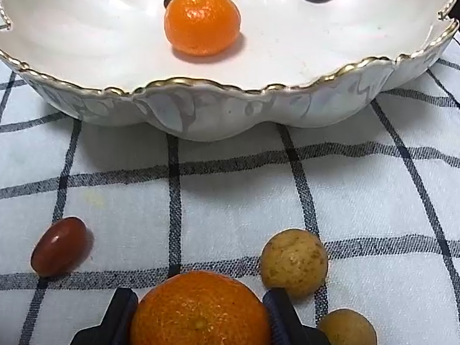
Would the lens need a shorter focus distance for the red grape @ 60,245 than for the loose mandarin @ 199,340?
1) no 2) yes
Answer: 1)
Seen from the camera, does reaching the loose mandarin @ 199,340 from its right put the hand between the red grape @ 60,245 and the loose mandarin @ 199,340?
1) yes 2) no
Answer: 2)
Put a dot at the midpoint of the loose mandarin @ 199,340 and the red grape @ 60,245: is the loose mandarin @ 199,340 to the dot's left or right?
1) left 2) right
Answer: 2)
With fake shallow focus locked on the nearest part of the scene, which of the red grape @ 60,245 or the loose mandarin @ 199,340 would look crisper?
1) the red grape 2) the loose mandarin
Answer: 2)
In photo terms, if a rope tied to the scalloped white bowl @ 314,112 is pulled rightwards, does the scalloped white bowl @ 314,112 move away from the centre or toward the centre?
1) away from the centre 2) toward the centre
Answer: 1)
